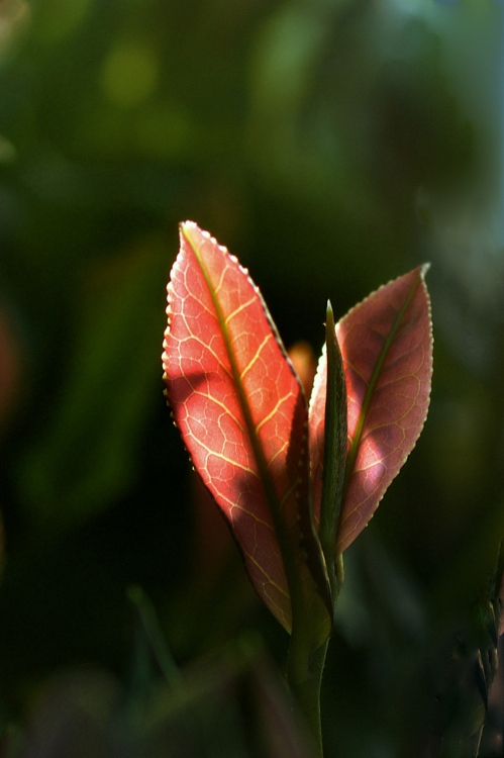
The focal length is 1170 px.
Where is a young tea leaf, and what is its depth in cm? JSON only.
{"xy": [235, 407], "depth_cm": 12.4}
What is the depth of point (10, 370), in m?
0.13
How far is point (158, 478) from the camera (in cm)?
13.1
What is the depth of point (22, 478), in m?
0.13
